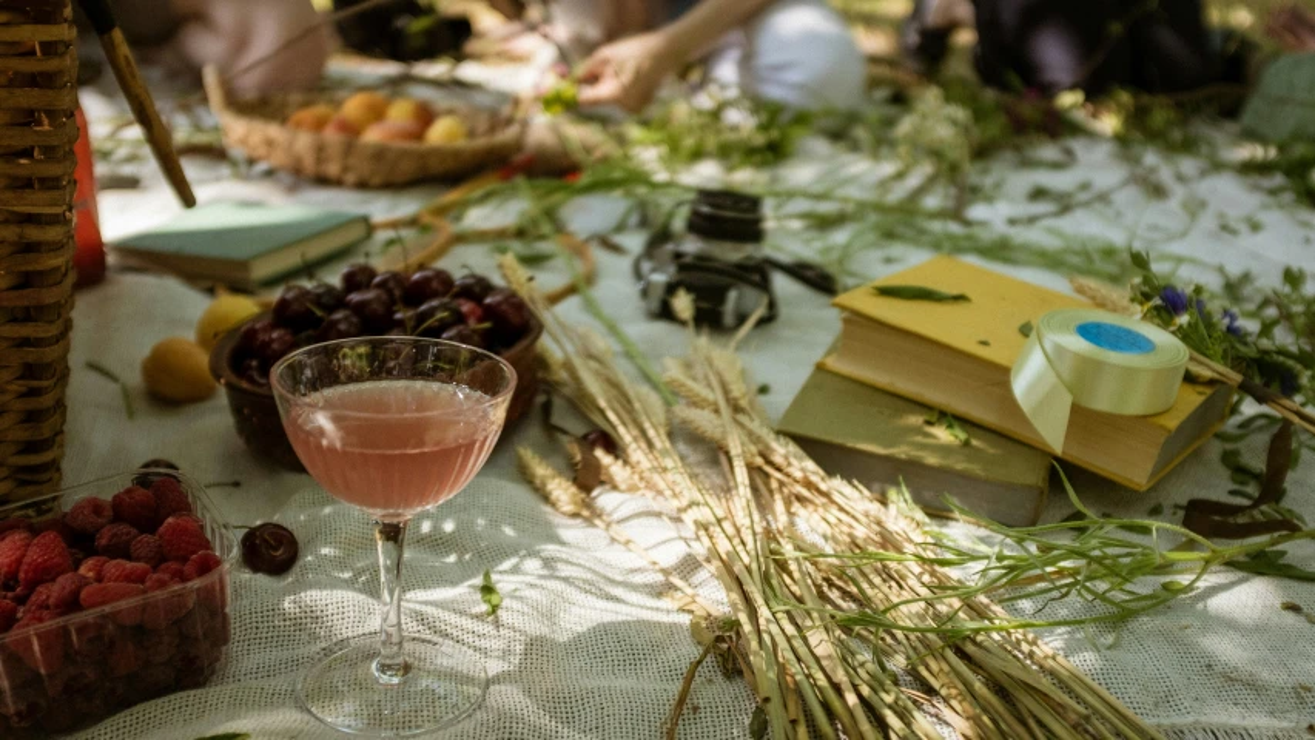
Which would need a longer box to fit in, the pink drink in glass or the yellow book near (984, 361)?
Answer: The yellow book.
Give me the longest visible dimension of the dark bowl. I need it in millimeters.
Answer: 161 millimetres.
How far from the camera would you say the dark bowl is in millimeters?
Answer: 888 millimetres.
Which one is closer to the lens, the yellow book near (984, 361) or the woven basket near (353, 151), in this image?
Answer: The yellow book.
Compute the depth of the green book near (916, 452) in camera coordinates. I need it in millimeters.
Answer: 904 millimetres.
